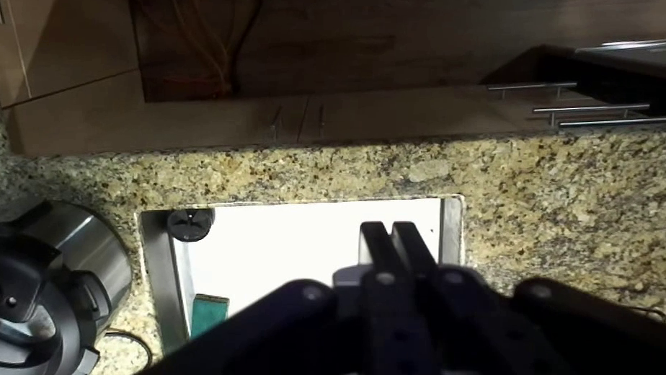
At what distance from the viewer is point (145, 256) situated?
879 millimetres

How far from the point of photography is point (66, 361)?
644 millimetres

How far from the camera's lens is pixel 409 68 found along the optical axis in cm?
160.6

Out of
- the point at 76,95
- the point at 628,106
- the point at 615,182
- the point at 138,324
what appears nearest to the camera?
the point at 615,182

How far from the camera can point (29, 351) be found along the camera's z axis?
2.030ft

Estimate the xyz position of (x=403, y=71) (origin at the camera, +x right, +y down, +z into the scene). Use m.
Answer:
(0.209, -0.344, 1.608)

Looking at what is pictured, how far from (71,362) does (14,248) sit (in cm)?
16.3

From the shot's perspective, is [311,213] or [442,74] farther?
[442,74]

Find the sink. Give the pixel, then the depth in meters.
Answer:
[452,233], 0.911 meters

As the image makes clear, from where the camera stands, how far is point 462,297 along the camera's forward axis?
123 mm

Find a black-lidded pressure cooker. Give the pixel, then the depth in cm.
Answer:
(4, 309), 60.0 cm

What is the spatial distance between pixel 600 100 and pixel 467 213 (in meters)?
0.544

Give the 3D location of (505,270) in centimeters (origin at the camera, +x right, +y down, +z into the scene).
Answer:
(27.8, 13.5, 87.2)

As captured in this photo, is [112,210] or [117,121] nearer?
[112,210]

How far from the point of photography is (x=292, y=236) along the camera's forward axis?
1.024 m

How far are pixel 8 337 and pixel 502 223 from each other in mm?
709

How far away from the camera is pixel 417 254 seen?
151mm

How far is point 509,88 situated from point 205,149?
0.862 m

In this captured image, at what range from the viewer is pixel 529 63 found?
160.2 cm
